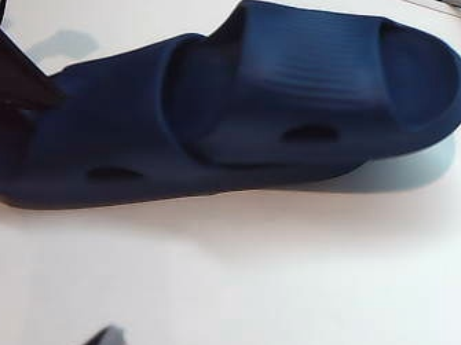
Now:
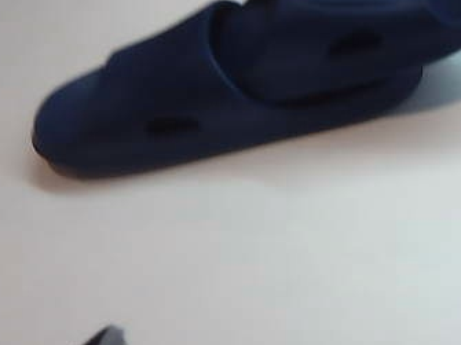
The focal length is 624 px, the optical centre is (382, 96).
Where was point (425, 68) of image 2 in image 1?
hidden
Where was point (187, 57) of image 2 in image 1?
[141, 104]
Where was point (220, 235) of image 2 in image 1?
[158, 293]
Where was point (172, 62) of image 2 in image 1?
[125, 108]
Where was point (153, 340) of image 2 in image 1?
out of view
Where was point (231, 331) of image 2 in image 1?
out of view
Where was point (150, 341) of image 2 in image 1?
out of view
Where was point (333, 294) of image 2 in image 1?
out of view
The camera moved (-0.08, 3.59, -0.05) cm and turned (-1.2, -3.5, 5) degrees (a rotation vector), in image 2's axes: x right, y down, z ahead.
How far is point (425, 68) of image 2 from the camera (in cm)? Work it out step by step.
In image 1: hidden, so can't triangulate
Depth by eye ≈ 49.5 cm
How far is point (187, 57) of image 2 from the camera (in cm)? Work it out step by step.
In image 1: (141, 104)
Lens distortion: small
With the camera's turn undone = (141, 104) rotated by (1.2, 3.5, -5) degrees = (185, 110)
Parallax in y = 110 - 57 = 53 px
Pixels from centre = 110 - 96 = 14 px
Depth = (focal length · move down - pixels from centre · move ahead) / parallax = (624 · 3.59 - 14 · (-0.05)) / 53 = (2240.16 - (-0.7)) / 53 = 2240.86 / 53 = 42.3 cm
